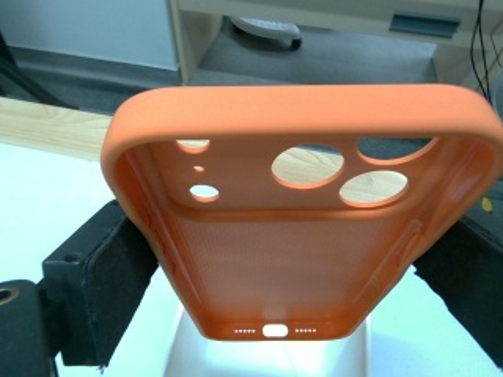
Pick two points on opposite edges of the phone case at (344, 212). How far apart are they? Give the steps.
True size ~ 7.0 cm
Edge pixels: (128, 214), (466, 211)
Size in the image = sqrt((466 - 128)**2 + (214 - 211)**2) = 338 px
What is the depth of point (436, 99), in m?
0.056
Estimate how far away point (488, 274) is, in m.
0.071
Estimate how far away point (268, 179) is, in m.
0.074
